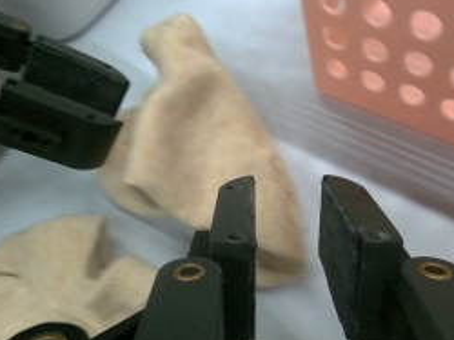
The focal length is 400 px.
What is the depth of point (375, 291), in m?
0.075
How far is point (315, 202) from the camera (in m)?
0.152
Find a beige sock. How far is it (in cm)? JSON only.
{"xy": [195, 142], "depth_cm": 14.2}
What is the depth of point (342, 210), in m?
0.083
